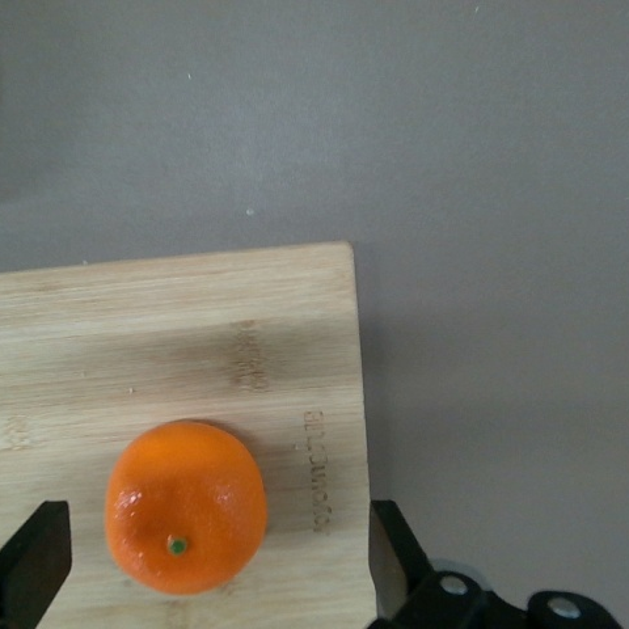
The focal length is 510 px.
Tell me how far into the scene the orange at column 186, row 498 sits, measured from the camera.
Maybe 21.3 cm.

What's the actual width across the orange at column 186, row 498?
About 7.1 cm.

